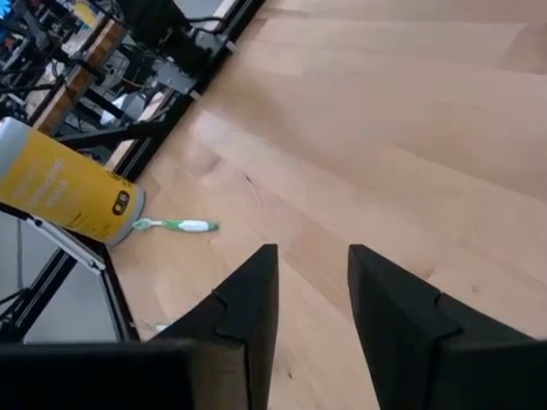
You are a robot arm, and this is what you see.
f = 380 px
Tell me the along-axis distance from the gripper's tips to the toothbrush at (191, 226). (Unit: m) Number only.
0.340
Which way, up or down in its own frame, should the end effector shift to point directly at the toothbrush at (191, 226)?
down
